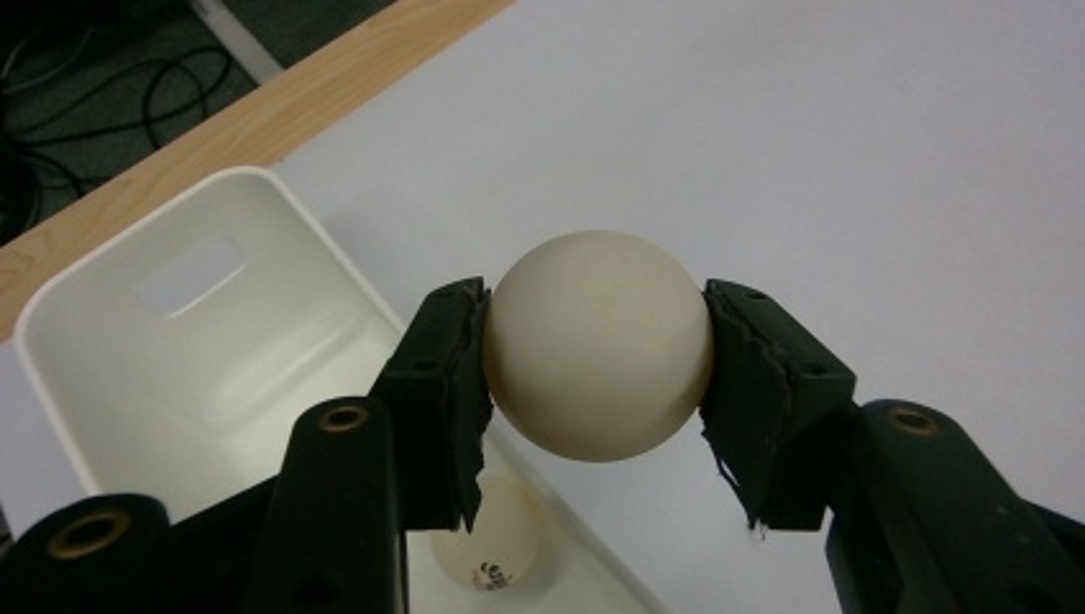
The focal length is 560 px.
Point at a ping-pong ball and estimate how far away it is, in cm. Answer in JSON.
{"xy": [597, 331], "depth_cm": 8.4}
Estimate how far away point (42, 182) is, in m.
1.27
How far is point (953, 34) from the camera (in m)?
0.33
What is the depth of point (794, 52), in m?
0.34
